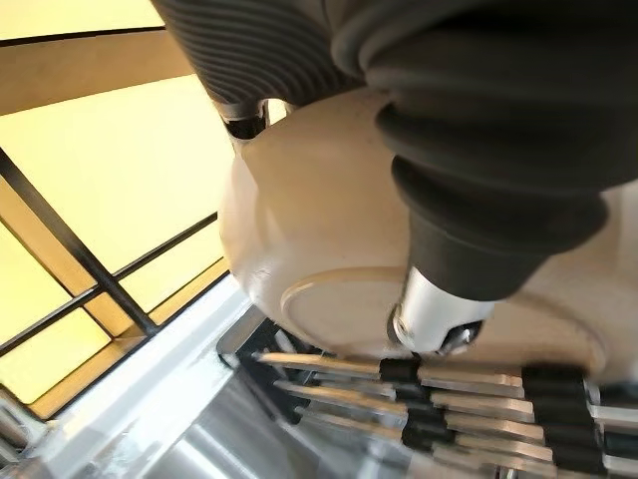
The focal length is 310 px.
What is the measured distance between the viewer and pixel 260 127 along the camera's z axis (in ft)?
0.401

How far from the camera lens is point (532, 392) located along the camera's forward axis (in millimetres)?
128

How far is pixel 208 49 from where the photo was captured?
0.268 feet

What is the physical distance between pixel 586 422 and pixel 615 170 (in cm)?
12.2

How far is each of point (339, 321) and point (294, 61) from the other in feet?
0.350

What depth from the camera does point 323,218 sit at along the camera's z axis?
0.114m

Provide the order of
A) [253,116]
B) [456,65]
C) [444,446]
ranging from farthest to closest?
1. [444,446]
2. [253,116]
3. [456,65]

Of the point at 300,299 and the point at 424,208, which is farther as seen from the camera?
the point at 300,299

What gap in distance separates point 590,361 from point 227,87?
16.2 cm

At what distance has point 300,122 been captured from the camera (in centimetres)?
10.7

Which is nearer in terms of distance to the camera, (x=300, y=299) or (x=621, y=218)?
(x=621, y=218)

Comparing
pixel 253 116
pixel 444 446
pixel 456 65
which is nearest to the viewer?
pixel 456 65

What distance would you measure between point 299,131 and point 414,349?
87 mm

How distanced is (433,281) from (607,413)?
109 millimetres

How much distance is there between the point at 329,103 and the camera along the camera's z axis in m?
0.100

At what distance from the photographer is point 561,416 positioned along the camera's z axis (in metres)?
0.127

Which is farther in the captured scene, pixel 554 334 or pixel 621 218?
pixel 554 334

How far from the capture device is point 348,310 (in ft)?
0.449

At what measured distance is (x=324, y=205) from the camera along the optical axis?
0.368 feet

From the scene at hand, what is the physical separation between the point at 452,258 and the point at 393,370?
10.9 centimetres

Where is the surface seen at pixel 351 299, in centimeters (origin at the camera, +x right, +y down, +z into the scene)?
(1.1, 1.8, 13.0)

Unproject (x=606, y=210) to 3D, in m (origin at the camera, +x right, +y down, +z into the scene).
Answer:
(0.056, -0.010, 0.063)

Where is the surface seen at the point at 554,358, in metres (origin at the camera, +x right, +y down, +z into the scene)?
(0.091, 0.040, 0.125)
